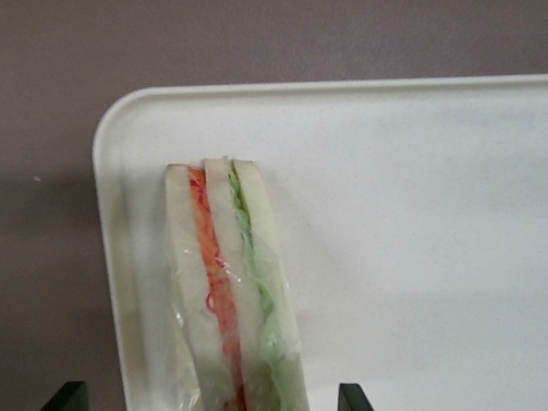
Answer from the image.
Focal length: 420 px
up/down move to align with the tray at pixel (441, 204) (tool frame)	up by 66 millimeters
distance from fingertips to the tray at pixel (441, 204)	164 millimeters
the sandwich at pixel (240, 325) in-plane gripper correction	right by 9 millimeters, up by 23 millimeters
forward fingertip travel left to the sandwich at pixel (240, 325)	8 millimeters
